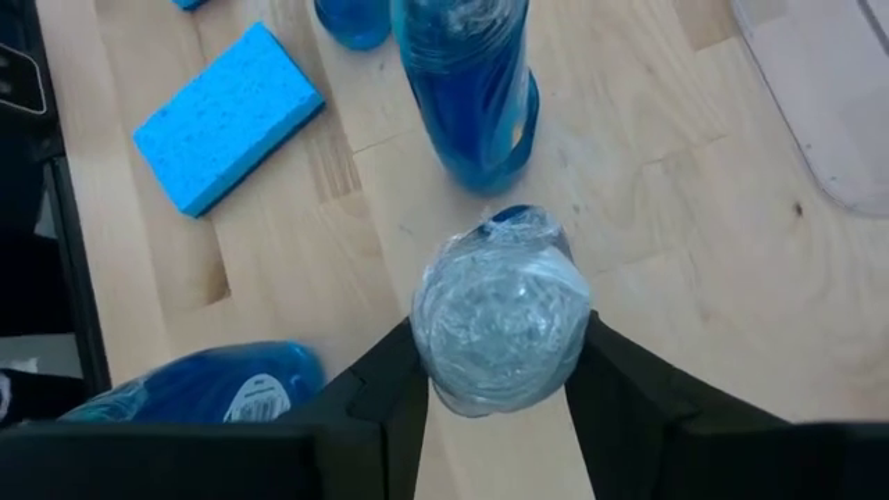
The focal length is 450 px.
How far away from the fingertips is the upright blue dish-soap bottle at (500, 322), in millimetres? 22 millimetres
